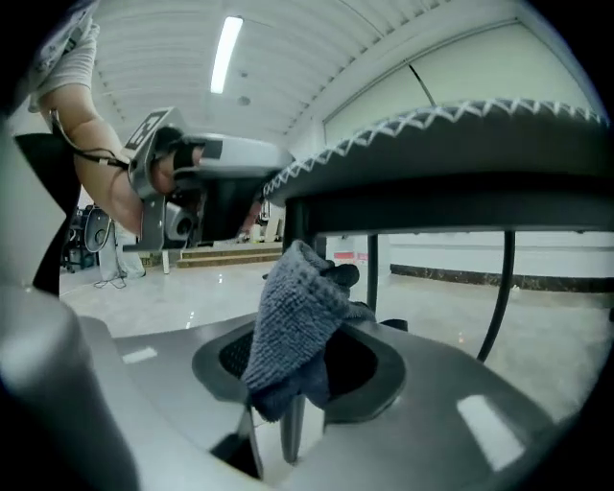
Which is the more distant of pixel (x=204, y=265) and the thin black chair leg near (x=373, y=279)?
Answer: Pixel (x=204, y=265)
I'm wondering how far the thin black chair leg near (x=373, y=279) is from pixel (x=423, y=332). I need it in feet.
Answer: Roughly 1.2ft
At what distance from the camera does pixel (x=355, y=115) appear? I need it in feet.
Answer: Roughly 5.7ft
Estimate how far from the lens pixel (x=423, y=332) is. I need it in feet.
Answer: Roughly 1.4ft
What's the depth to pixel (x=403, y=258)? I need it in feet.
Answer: Roughly 4.1ft
